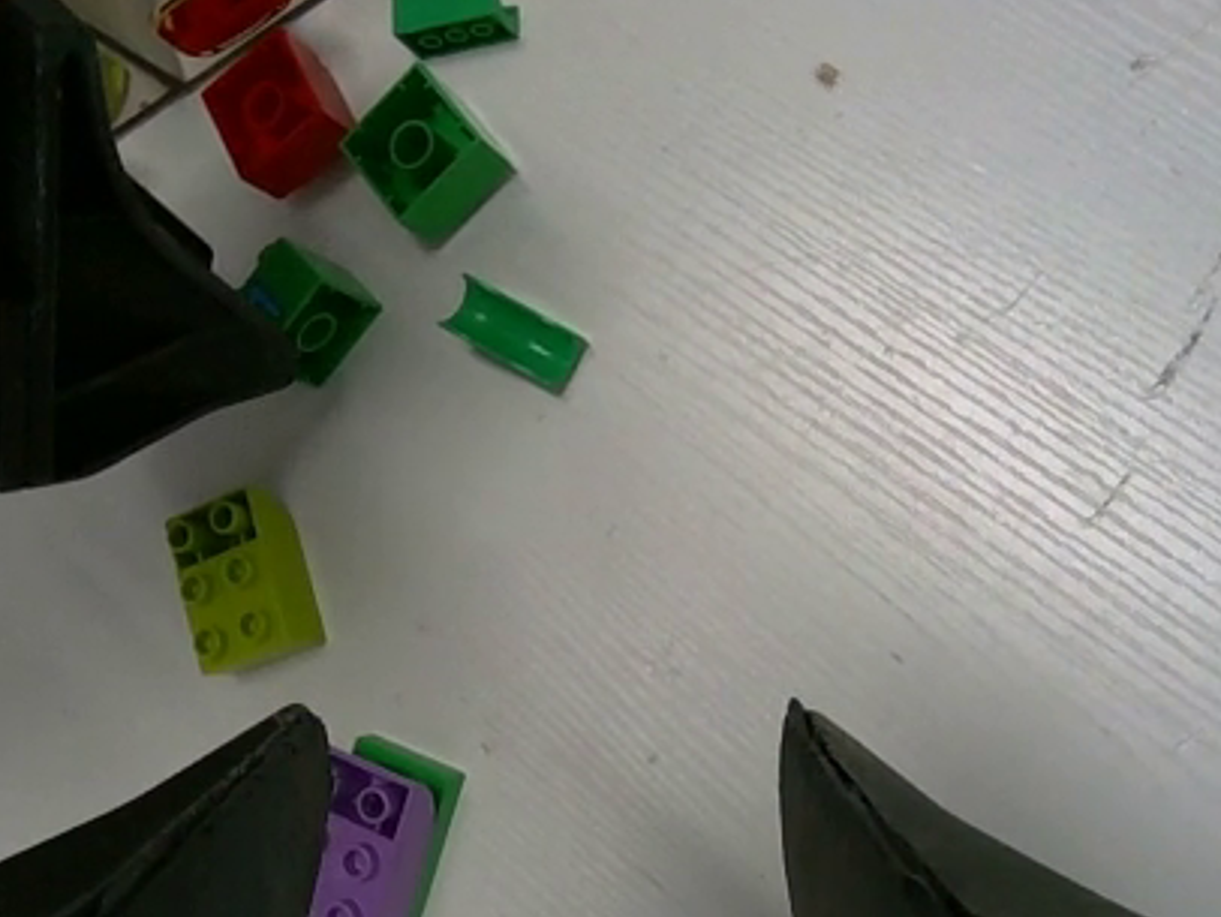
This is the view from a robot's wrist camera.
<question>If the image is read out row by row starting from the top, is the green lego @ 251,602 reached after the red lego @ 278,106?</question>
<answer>yes</answer>
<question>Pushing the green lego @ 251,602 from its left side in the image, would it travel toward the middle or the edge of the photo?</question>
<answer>the middle</answer>
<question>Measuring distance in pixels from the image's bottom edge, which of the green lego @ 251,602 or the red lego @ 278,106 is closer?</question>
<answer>the green lego</answer>
